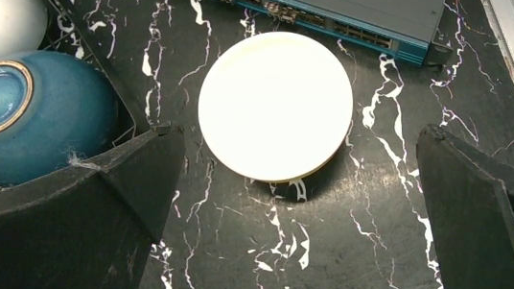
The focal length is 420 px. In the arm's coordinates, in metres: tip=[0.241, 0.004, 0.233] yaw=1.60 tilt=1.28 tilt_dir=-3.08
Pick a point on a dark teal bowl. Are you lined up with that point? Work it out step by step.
Dark teal bowl: pixel (35, 108)
Spot straight below the gripper: (328, 208)
Offset right in the picture ≈ -0.212 m
Offset up in the picture ≈ 0.062 m
Picture right, in the arm's axes = (cos(yaw), sin(yaw)) = (cos(1.60), sin(1.60)) = (-0.029, 1.000)
Picture up, in the arm's axes = (-sin(yaw), cos(yaw)) = (-1.000, -0.029)
Move = offset right × picture right + offset up × picture up = -0.212 × (-0.029, 1.000) + 0.062 × (-1.000, -0.029) = (-0.056, -0.214) m
Target = tip + move = (0.241, 0.004) + (-0.056, -0.214) = (0.185, -0.210) m
Length of the move = √((-0.056)² + (-0.214)²) = 0.221 m
Lined up (within 0.02 m)? 0.221 ≥ 0.02, so no
